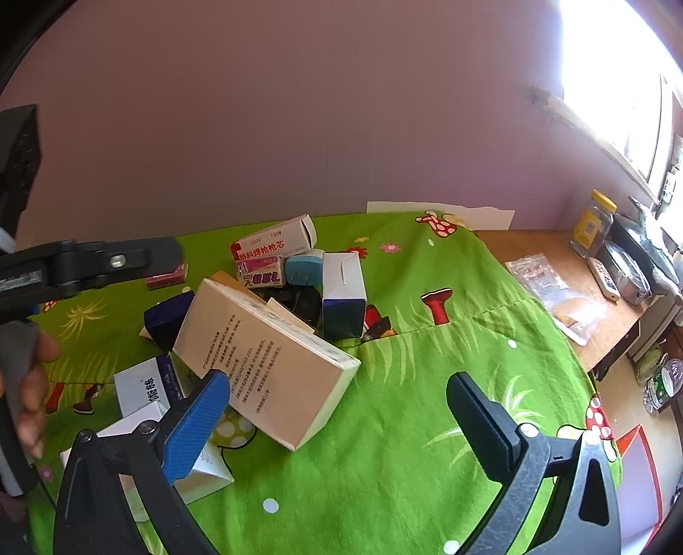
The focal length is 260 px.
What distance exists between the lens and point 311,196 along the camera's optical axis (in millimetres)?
321

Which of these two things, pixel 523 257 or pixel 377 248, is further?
pixel 523 257

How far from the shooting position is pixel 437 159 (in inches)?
12.31

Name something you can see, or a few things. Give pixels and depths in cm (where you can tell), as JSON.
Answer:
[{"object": "teal plug", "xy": [305, 267], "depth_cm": 22.0}, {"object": "green cloth", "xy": [427, 342], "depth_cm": 20.1}, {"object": "yellow-lidded jar", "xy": [593, 224]}, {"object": "small pink box", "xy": [261, 273], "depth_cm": 22.6}, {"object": "upright white box", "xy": [344, 290], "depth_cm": 17.4}, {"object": "wooden desk", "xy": [551, 248], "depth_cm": 40.1}]

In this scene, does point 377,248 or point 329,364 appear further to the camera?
point 377,248

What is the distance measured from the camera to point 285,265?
223 millimetres

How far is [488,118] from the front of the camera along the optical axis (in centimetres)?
26.9

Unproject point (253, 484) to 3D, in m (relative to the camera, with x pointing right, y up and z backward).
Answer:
(-0.049, -0.113, -0.122)

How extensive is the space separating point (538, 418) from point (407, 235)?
248 mm

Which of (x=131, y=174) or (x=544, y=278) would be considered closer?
(x=131, y=174)

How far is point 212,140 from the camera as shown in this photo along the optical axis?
0.779 ft

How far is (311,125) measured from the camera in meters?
0.254

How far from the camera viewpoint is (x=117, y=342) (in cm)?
18.7

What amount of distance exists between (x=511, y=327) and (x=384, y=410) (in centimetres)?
14.8

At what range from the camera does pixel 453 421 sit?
0.154 m

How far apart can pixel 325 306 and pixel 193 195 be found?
242mm

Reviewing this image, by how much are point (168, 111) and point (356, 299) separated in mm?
288

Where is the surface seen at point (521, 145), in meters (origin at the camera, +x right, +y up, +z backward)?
(0.308, 0.250, -0.304)
